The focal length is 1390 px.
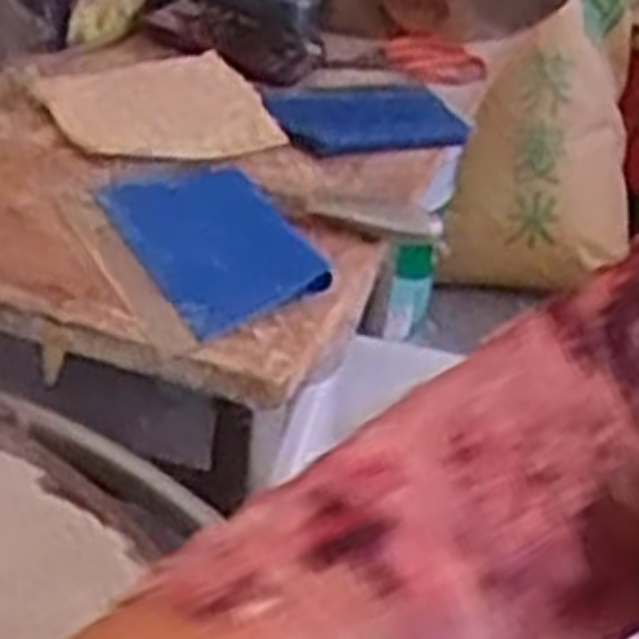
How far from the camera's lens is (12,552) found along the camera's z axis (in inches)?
23.73

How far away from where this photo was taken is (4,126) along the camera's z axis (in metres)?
1.000

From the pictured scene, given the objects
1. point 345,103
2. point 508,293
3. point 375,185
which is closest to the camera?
point 375,185

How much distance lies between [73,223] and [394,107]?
0.320m

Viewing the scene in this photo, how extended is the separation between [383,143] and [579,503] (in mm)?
694

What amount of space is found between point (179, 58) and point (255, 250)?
0.969ft

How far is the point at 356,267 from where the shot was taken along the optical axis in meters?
0.893

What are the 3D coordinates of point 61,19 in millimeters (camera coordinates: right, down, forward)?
(-203, -236, 1098)

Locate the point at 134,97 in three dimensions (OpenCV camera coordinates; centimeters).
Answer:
(-13.8, -16.5, 103.8)

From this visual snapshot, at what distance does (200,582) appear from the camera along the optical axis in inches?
13.16

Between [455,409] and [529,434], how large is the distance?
0.85 inches

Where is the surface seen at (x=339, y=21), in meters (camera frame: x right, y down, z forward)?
(0.018, -0.269, 1.246)

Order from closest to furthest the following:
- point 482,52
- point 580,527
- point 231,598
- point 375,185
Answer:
point 231,598, point 580,527, point 375,185, point 482,52

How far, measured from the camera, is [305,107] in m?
1.078

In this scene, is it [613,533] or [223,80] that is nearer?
[613,533]

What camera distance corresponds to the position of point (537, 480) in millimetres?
367

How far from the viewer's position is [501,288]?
1.958 metres

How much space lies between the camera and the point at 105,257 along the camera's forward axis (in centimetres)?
85.3

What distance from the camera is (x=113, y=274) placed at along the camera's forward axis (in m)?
0.832

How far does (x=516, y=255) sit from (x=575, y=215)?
109 mm

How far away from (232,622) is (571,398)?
0.114 metres

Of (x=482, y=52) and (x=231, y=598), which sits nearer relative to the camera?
(x=231, y=598)

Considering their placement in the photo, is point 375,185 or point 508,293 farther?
point 508,293
